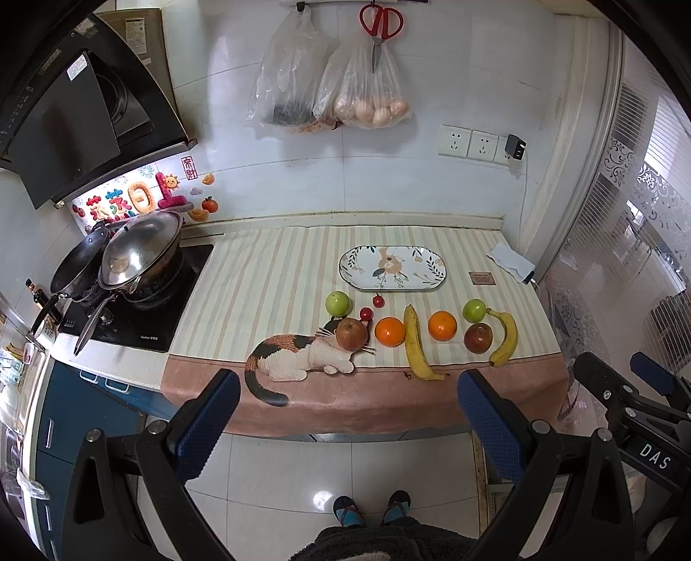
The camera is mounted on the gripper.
Treated as a south-up map, would the banana lie to the south of the lidded wok?
[1] no
[2] yes

[1]

Sorting the image centre and the lidded wok by x descending, which comes first, the object or the centre?
[1] the object
[2] the centre

[2]

Which is nearer the left edge of the frame, the lidded wok or the green apple at pixel (337, 303)?
[1] the lidded wok
[2] the green apple

[1]

